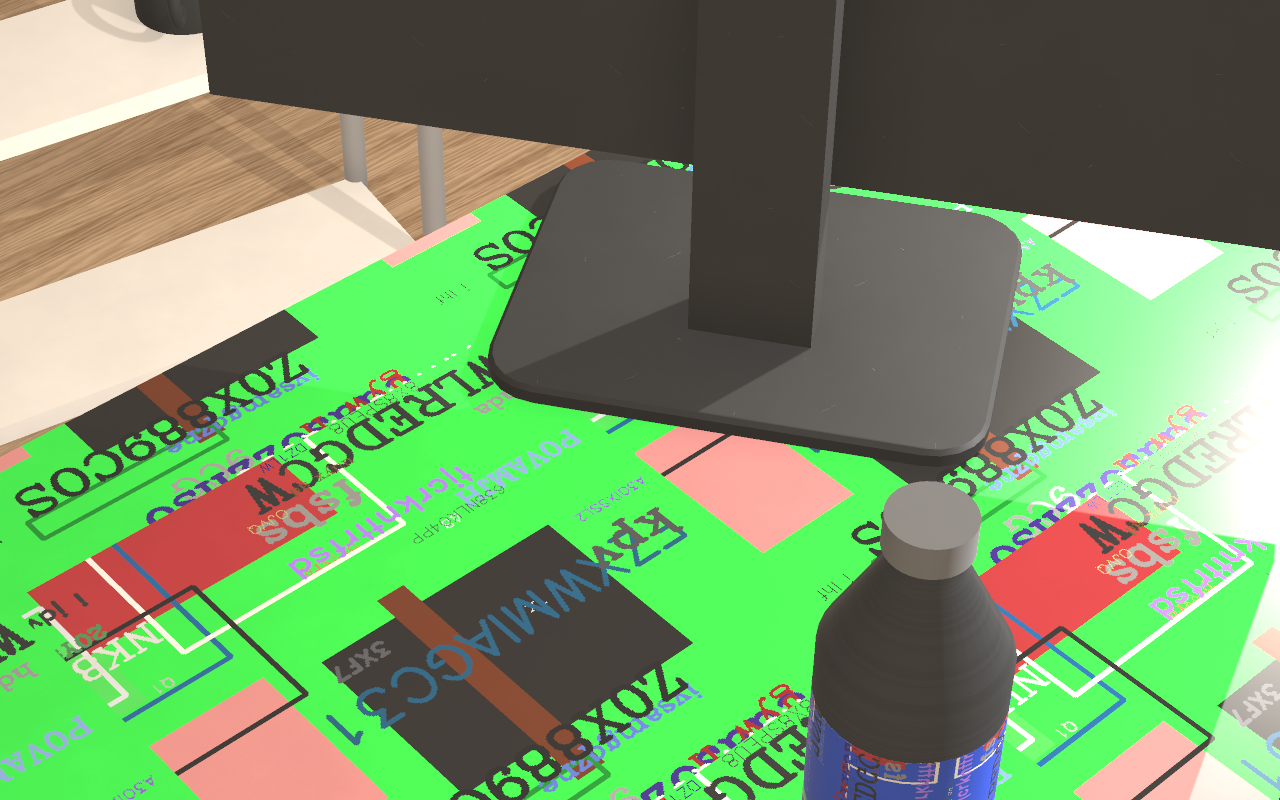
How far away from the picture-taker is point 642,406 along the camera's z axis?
110.4 centimetres

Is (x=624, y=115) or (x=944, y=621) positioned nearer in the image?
(x=944, y=621)

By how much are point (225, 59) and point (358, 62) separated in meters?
0.062

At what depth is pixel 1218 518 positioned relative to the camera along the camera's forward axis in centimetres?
107.1

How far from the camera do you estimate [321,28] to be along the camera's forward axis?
1.112 m

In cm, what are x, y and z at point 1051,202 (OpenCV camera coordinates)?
(17.3, -8.3, 108.5)

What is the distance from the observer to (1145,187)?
1.070 meters

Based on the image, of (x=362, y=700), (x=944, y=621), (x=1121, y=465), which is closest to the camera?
(x=944, y=621)

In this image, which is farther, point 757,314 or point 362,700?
point 757,314

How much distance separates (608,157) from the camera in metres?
1.251

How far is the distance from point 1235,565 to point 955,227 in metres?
0.229

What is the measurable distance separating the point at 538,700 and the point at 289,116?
5.027ft

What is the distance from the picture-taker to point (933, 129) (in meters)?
1.075

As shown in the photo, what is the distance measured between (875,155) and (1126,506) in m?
0.180

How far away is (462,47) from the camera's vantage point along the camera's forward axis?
43.36 inches

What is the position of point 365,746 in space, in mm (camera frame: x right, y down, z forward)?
(-103, 130, 974)

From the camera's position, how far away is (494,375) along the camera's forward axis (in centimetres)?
112.3
